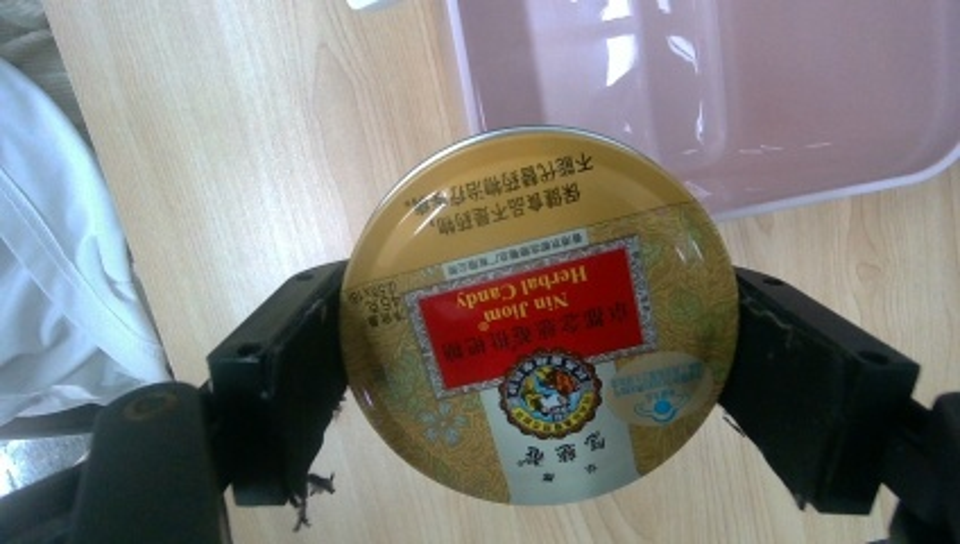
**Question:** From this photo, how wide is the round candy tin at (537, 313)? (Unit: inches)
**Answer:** 2.6 inches

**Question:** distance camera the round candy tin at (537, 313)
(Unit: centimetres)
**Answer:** 8.1 centimetres

